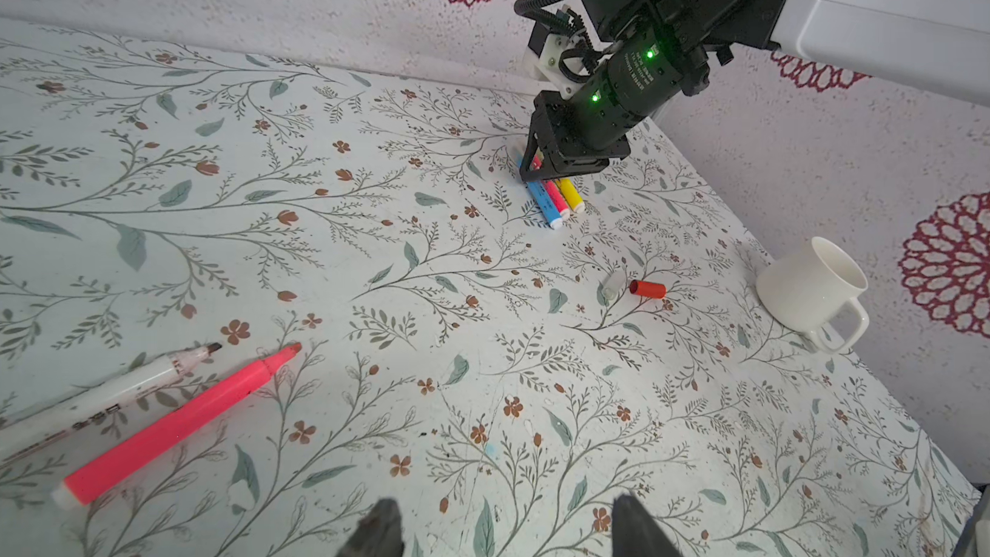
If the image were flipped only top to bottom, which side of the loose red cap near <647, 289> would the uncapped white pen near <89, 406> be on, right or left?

Left.

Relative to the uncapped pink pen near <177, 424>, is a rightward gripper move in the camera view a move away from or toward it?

Away from.

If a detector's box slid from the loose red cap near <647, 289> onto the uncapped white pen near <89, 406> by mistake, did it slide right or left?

Left.

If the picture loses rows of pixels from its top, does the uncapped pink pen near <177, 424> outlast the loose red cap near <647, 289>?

Yes.

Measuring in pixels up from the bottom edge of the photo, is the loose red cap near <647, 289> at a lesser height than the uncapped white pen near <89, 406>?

No.

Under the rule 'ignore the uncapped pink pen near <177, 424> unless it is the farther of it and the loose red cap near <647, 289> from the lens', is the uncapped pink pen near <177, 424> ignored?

Yes.

